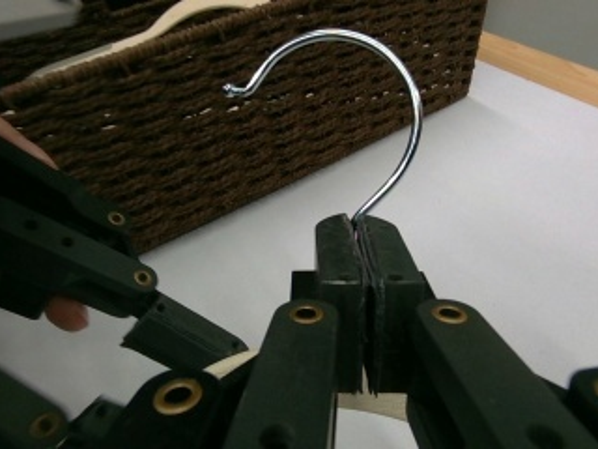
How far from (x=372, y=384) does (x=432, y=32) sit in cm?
27.6

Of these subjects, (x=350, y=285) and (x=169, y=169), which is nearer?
(x=350, y=285)

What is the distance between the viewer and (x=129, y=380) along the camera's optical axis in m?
0.21

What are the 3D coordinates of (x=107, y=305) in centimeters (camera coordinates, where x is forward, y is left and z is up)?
(13.5, 6.2, -2.7)

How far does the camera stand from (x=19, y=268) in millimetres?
123

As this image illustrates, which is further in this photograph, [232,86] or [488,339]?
[232,86]

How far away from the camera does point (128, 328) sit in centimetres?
23.7

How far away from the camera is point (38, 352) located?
0.768 ft

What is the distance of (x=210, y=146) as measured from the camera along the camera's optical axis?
0.25 metres

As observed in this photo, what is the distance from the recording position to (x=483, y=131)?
1.042 feet

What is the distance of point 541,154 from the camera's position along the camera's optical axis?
292 millimetres

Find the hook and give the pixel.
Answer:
(393,57)

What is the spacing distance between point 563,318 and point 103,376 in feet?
0.80

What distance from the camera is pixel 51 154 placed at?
20.9 cm

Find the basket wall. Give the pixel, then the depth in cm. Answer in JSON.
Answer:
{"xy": [296, 120], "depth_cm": 26.8}

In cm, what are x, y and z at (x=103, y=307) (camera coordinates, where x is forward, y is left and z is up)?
(13.6, 6.4, -2.7)

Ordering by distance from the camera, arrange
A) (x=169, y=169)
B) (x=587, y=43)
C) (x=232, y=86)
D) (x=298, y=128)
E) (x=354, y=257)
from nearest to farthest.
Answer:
(x=354, y=257), (x=232, y=86), (x=169, y=169), (x=298, y=128), (x=587, y=43)

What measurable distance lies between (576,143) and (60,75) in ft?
1.10

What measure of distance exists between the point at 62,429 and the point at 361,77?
0.25 metres
